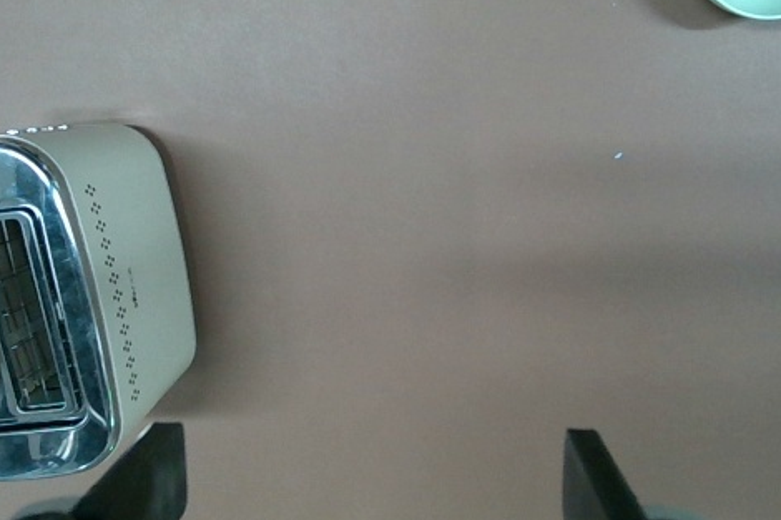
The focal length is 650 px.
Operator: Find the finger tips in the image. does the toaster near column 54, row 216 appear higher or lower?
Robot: Higher.
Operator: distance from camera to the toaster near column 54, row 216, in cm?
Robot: Approx. 42.5cm.
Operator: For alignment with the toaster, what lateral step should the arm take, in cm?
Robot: 23.1cm left.
